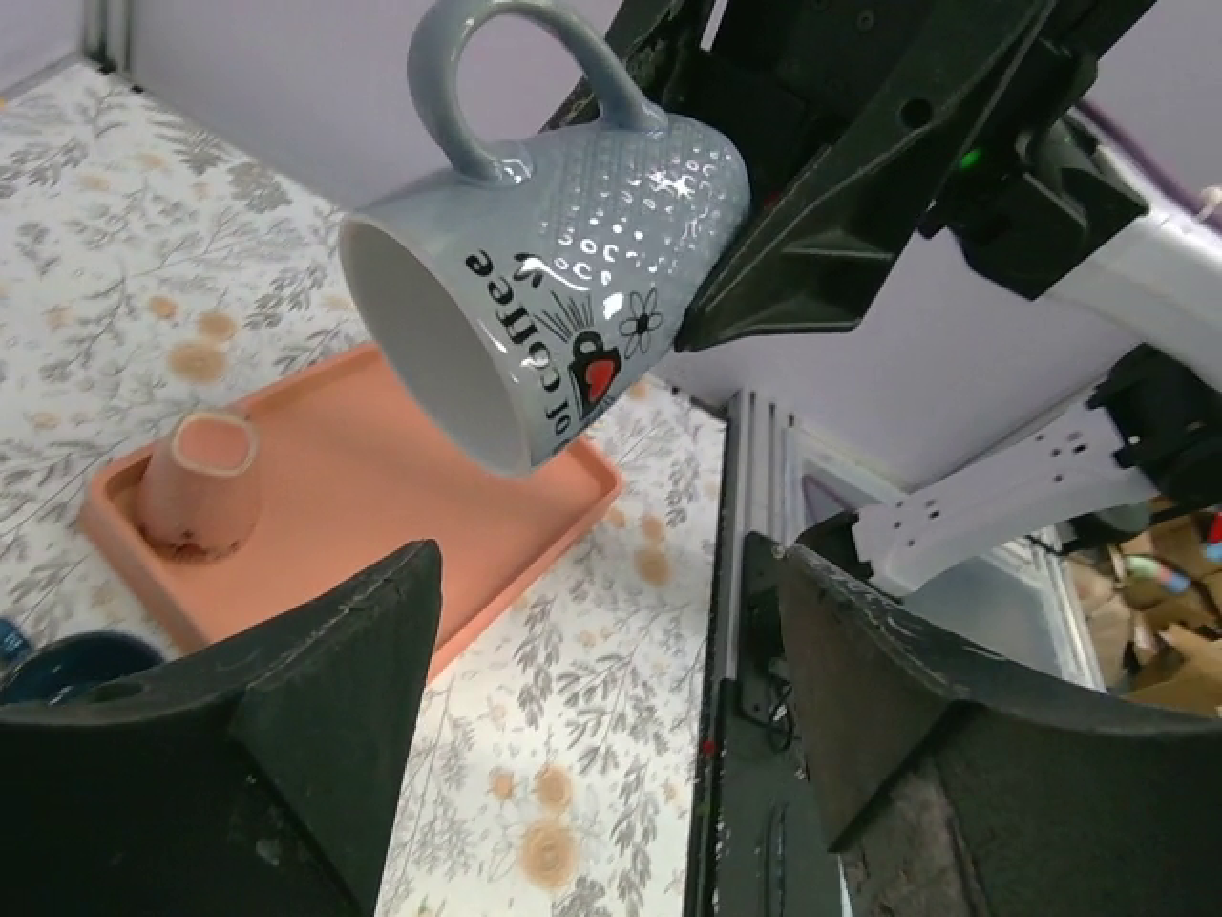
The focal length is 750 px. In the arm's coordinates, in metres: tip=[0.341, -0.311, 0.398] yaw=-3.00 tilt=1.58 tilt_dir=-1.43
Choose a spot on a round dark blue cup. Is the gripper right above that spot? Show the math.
Round dark blue cup: at (58, 673)
Spot straight below the gripper: (273, 897)
Gap right in the image ≈ -0.137 m
Gap up in the image ≈ 0.081 m
Image right, in the arm's axes = (cos(yaw), sin(yaw)) = (cos(-3.00), sin(-3.00)) = (-0.990, -0.141)
Image up, in the arm's axes = (-sin(yaw), cos(yaw)) = (0.141, -0.990)
Move = gap right · image right + gap up · image up = -0.137 · (-0.990, -0.141) + 0.081 · (0.141, -0.990) = (0.147, -0.061) m
Target = tip + move = (0.341, -0.311) + (0.147, -0.061) = (0.488, -0.372) m
Length of the move = √(0.147² + (-0.061)²) = 0.159 m
Lined up (within 0.02 m)? 0.159 ≥ 0.02, so no
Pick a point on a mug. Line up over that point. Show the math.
Mug: at (524, 281)
Spot straight below the gripper: (273, 897)
Gap right in the image ≈ -0.033 m, after correcting for the viewing angle (in raw pixels, the point is right of the landing spot)
Gap up in the image ≈ 0.038 m
Image right, in the arm's axes = (cos(yaw), sin(yaw)) = (cos(-3.00), sin(-3.00)) = (-0.990, -0.141)
Image up, in the arm's axes = (-sin(yaw), cos(yaw)) = (0.141, -0.990)
Move = gap right · image right + gap up · image up = -0.033 · (-0.990, -0.141) + 0.038 · (0.141, -0.990) = (0.038, -0.033) m
Target = tip + move = (0.341, -0.311) + (0.038, -0.033) = (0.379, -0.344) m
Length of the move = √(0.038² + (-0.033)²) = 0.050 m
Lined up before moving (within 0.02 m)? 0.050 ≥ 0.02, so no
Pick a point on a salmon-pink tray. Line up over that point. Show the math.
Salmon-pink tray: at (363, 478)
Spot straight below the gripper: (273, 897)
Gap right in the image ≈ -0.017 m, after correcting for the viewing angle (in raw pixels, the point is right of the landing spot)
Gap up in the image ≈ 0.271 m
Image right, in the arm's axes = (cos(yaw), sin(yaw)) = (cos(-3.00), sin(-3.00)) = (-0.990, -0.141)
Image up, in the arm's axes = (-sin(yaw), cos(yaw)) = (0.141, -0.990)
Move = gap right · image right + gap up · image up = -0.017 · (-0.990, -0.141) + 0.271 · (0.141, -0.990) = (0.055, -0.266) m
Target = tip + move = (0.341, -0.311) + (0.055, -0.266) = (0.396, -0.577) m
Length of the move = √(0.055² + (-0.266)²) = 0.272 m
Lined up before moving (within 0.02 m)? 0.272 ≥ 0.02, so no
